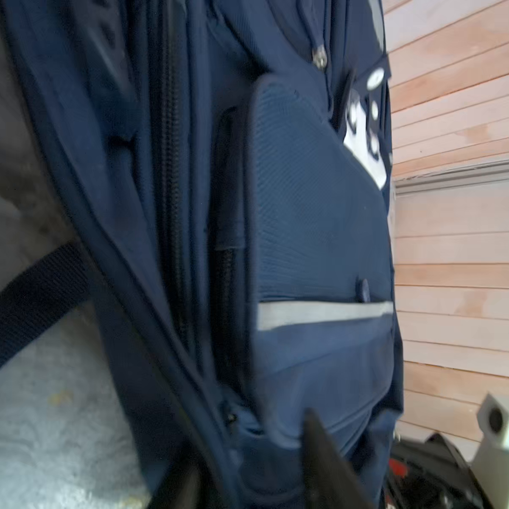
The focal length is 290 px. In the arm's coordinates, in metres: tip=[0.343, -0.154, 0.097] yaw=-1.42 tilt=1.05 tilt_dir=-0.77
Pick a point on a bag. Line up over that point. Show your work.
Bag: at (236, 115)
Where the gripper would land: (117, 382)
Offset right in the image ~ -0.006 m (measured parallel to the ground, though from here the point appears right of the landing spot)
Offset up in the image ~ 0.099 m
Image right, in the arm's axes = (cos(yaw), sin(yaw)) = (cos(-1.42), sin(-1.42)) = (0.150, -0.989)
Image up, in the arm's axes = (-sin(yaw), cos(yaw)) = (0.989, 0.150)
Move = offset right * image right + offset up * image up = -0.006 * (0.150, -0.989) + 0.099 * (0.989, 0.150) = (0.097, 0.021) m
Target = tip + move = (0.343, -0.154) + (0.097, 0.021) = (0.440, -0.133) m
Length of the move = sqrt(0.097**2 + 0.021**2) = 0.099 m
Lined up to begin with (within 0.02 m)? 0.099 >= 0.02, so no
